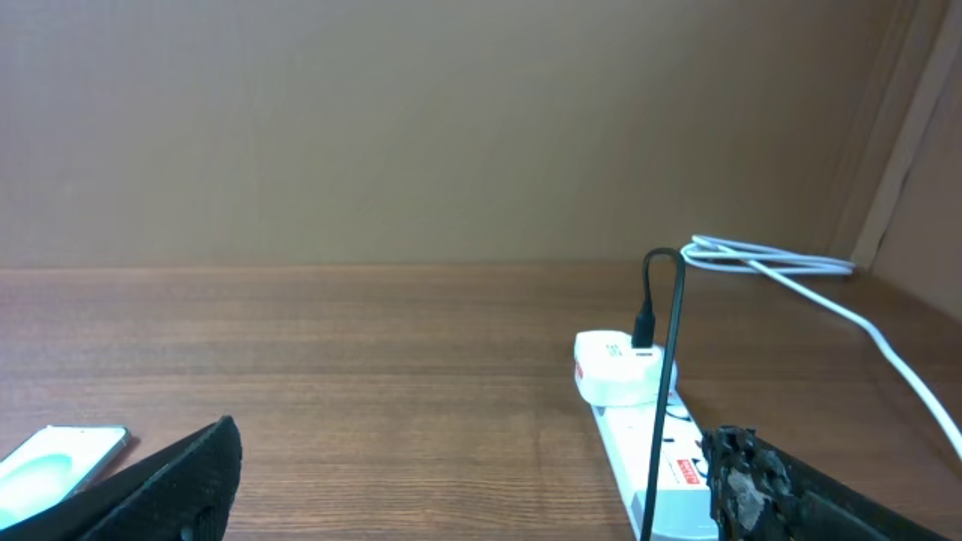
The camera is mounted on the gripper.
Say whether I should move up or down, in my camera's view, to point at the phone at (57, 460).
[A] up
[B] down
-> B
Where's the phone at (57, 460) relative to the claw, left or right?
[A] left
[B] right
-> A
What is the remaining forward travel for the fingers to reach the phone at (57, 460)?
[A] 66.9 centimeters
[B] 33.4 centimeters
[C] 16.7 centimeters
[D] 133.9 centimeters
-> C
